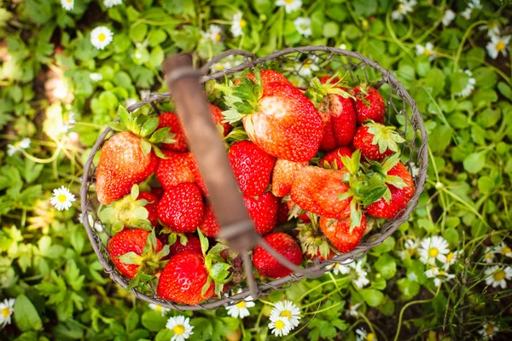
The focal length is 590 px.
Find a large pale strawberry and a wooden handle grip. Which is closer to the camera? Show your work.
Large pale strawberry: pixel (128, 155), depth: about 35.7 cm
Wooden handle grip: pixel (210, 153), depth: about 26.3 cm
Depths: 26.3 < 35.7
Answer: wooden handle grip
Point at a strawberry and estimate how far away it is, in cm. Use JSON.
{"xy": [276, 118], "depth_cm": 33.2}
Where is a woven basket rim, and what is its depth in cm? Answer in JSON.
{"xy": [316, 266], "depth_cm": 33.7}
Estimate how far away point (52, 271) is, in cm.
42.6
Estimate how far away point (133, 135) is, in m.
0.361
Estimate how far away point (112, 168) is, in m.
0.360
